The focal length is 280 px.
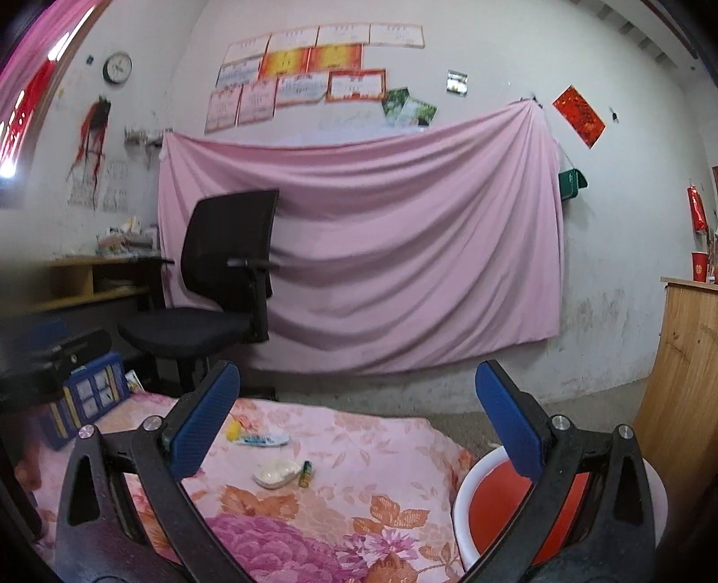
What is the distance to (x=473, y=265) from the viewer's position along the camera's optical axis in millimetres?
1006

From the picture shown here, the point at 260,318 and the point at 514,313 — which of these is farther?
the point at 514,313

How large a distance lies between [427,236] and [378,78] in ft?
2.626

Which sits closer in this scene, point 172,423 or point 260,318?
point 172,423

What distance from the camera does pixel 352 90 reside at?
40.80 inches

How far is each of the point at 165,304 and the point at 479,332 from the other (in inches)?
52.10

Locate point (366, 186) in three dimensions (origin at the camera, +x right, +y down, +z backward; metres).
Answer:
(0.046, -0.386, -1.019)

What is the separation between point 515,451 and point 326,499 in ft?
0.692

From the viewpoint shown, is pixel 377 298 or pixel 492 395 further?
pixel 377 298

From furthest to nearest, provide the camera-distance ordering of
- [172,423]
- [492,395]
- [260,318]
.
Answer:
[260,318] > [492,395] > [172,423]

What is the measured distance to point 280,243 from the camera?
1064 mm

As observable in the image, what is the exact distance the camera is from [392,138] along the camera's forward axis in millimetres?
999

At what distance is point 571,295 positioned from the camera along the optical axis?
102.4 cm

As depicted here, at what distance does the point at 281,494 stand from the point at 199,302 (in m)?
1.066

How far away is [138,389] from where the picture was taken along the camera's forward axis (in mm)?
340

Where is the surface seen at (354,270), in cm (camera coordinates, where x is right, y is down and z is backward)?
(-0.1, -6.1, -105.8)

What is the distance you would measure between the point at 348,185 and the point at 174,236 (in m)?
0.808

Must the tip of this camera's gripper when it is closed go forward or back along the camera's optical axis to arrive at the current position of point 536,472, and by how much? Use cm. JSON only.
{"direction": "back", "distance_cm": 7.7}

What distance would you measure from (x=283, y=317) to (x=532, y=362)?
1.151m

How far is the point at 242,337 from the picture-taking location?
0.774 meters

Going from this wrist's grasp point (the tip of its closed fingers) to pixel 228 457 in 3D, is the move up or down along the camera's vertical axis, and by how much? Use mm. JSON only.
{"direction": "down", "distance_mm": 155}

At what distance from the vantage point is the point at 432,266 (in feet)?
3.425

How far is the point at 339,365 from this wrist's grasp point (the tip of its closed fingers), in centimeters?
99.3

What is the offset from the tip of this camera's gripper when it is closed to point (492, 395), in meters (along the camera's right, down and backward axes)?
(0.054, 0.007, 0.035)

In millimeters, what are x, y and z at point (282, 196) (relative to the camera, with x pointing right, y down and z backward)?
(-288, -361, -1039)

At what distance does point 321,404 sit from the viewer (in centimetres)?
119.3

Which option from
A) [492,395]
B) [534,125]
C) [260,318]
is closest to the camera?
[492,395]
